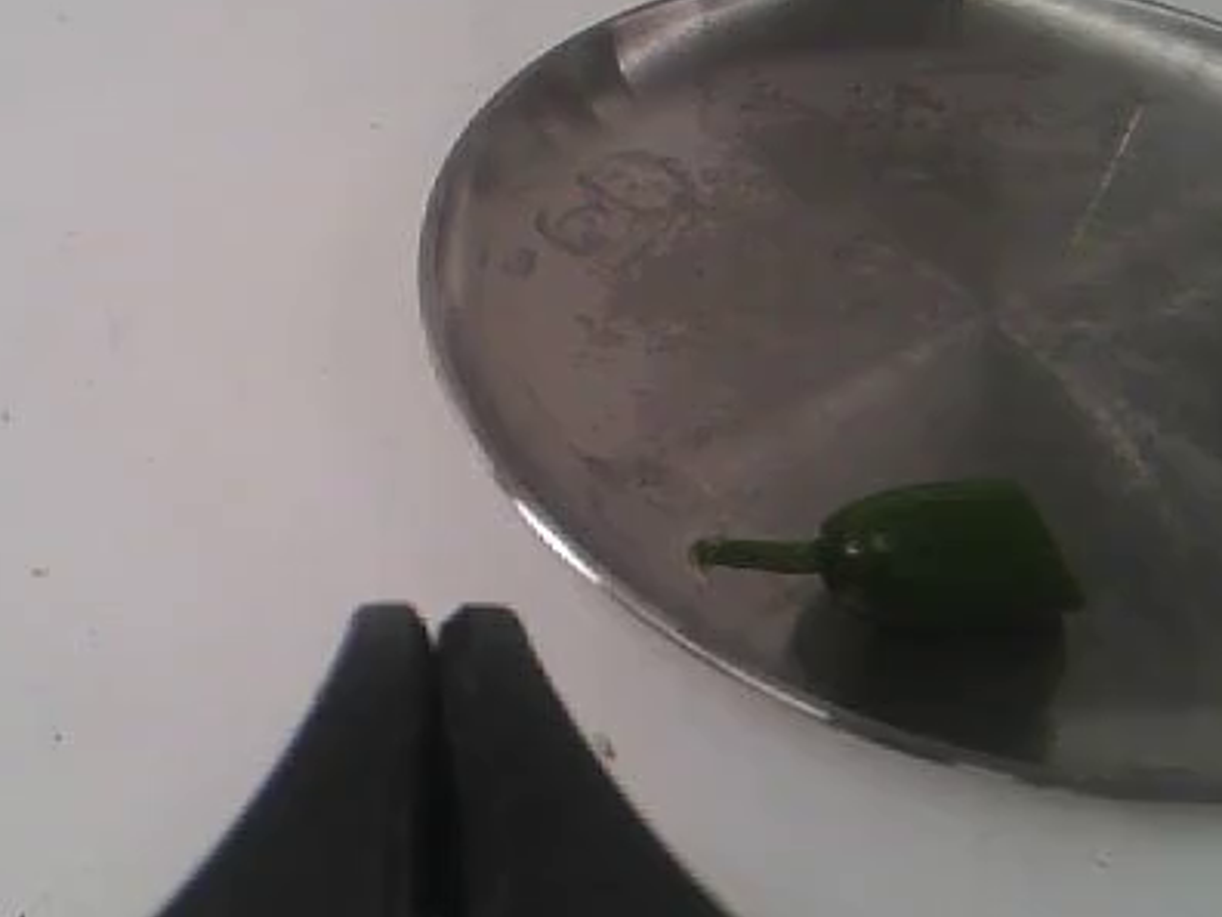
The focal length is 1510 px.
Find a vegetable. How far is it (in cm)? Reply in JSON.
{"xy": [964, 551], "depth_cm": 26.7}
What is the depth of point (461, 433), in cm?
31.5
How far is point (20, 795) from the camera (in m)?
0.250
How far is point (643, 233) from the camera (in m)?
0.368
